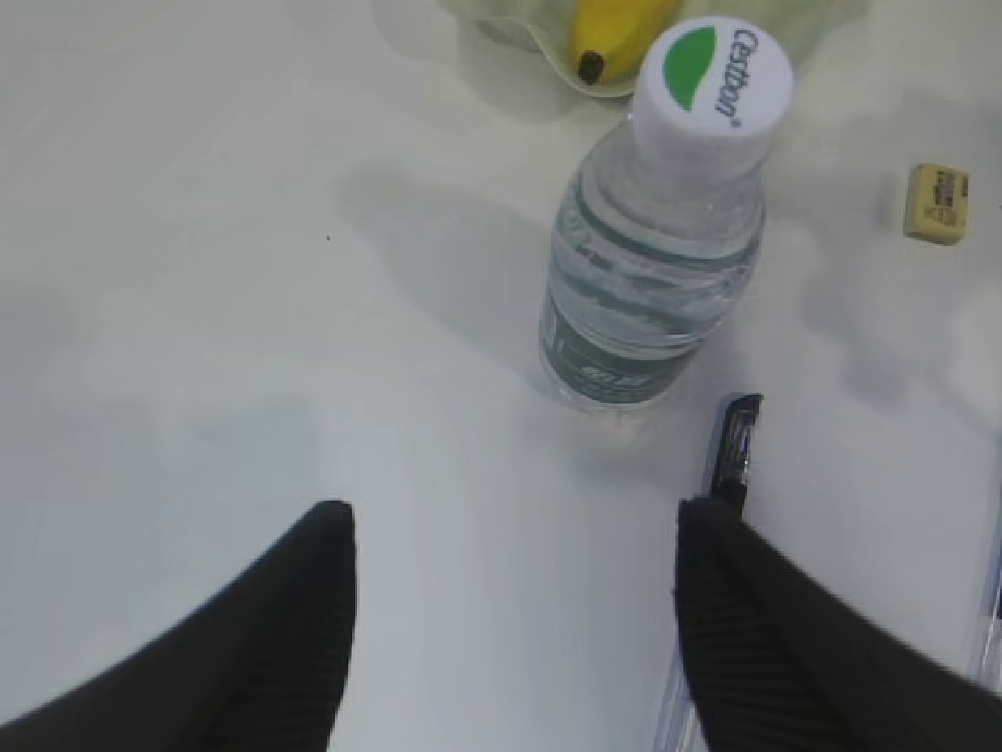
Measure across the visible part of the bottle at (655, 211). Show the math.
Real size ~ 5.3 cm
Endpoints: (571, 178), (756, 252)
Size in pixels = sqrt((756 - 571)**2 + (252 - 178)**2) = 199 px
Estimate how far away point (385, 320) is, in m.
0.330
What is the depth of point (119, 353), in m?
0.323
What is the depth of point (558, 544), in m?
0.300
